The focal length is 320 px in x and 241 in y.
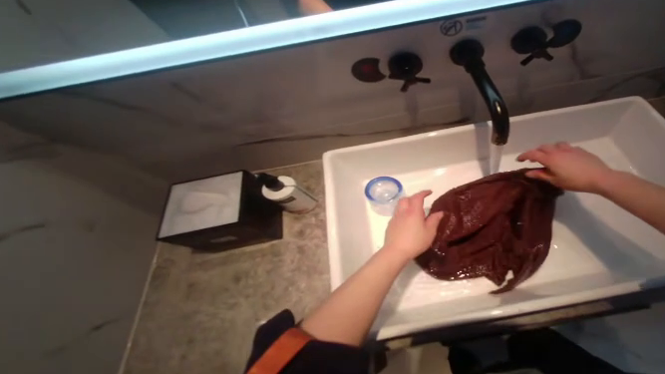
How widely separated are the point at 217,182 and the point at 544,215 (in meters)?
0.600

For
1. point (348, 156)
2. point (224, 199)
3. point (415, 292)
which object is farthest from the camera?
point (224, 199)

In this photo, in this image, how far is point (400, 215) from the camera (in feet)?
1.500

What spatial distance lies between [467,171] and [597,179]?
0.966 feet

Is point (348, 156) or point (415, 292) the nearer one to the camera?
point (415, 292)

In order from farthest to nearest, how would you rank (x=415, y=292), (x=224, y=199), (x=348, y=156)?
(x=224, y=199)
(x=348, y=156)
(x=415, y=292)

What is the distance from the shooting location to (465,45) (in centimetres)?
43.9

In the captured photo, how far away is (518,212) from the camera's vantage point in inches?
18.96

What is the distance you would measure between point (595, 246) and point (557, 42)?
1.496 ft

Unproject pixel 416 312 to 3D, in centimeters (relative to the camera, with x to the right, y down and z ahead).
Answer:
(12.7, 25.2, 49.7)

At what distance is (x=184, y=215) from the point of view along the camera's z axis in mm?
663

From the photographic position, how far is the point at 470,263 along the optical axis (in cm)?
50.4

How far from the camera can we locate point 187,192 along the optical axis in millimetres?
702

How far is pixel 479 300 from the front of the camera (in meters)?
0.479

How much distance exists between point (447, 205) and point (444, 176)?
15.5cm

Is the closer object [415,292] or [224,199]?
[415,292]

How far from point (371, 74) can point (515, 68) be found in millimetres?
257

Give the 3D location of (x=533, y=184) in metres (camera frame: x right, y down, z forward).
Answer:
(0.320, -0.002, 0.457)

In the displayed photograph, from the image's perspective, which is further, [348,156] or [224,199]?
[224,199]

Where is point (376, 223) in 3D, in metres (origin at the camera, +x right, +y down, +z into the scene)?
(0.088, 0.096, 0.656)

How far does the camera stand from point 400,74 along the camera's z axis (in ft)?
1.611

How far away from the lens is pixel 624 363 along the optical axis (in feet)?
2.939

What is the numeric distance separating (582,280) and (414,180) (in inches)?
14.27
